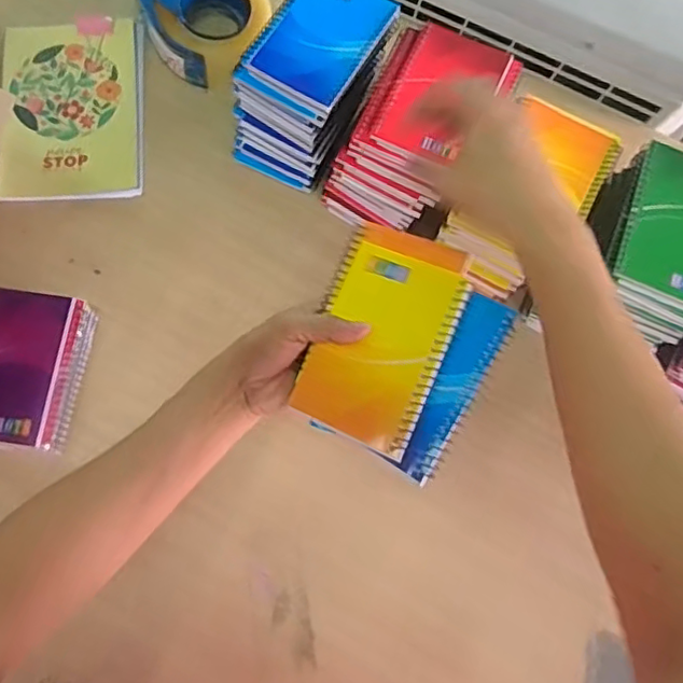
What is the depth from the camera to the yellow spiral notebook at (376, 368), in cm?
43.8
